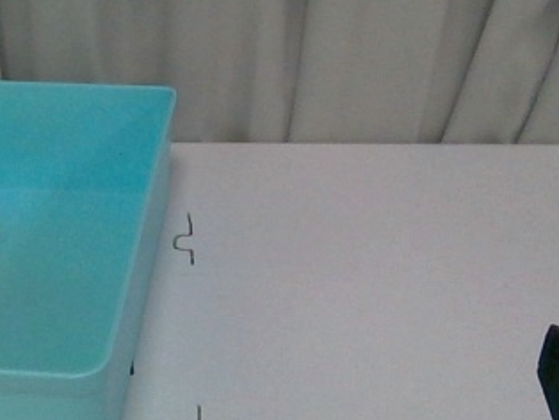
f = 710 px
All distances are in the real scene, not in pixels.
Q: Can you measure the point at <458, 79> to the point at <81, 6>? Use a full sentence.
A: distance from the point at <458, 79> to the point at <81, 6> is roughly 33.9 centimeters
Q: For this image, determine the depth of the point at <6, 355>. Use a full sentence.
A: The distance from the camera to the point at <6, 355> is 42.9 centimeters.
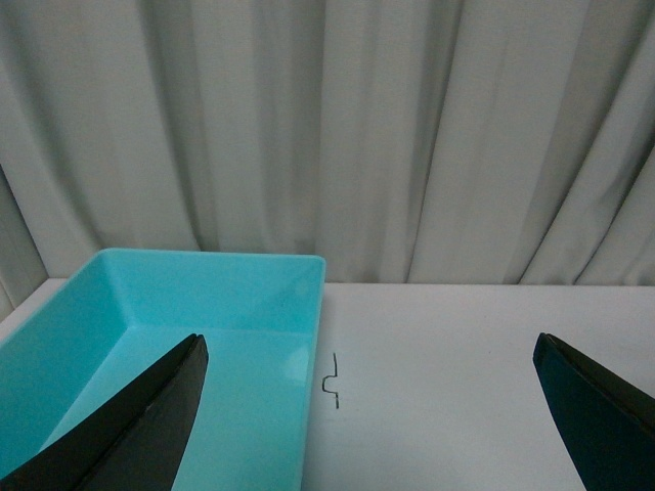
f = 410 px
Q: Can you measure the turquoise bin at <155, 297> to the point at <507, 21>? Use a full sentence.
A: distance from the turquoise bin at <155, 297> to the point at <507, 21> is roughly 45.2 centimeters
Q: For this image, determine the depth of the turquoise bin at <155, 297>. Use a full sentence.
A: The distance from the camera to the turquoise bin at <155, 297> is 45.7 centimeters.
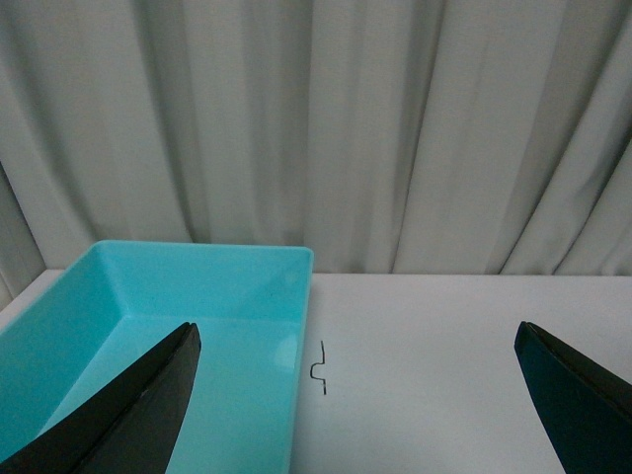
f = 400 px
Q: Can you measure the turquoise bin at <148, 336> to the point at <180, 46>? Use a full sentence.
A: distance from the turquoise bin at <148, 336> to the point at <180, 46> is roughly 31.6 centimeters
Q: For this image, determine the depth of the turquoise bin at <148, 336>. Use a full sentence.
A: The distance from the camera to the turquoise bin at <148, 336> is 44.8 centimeters.
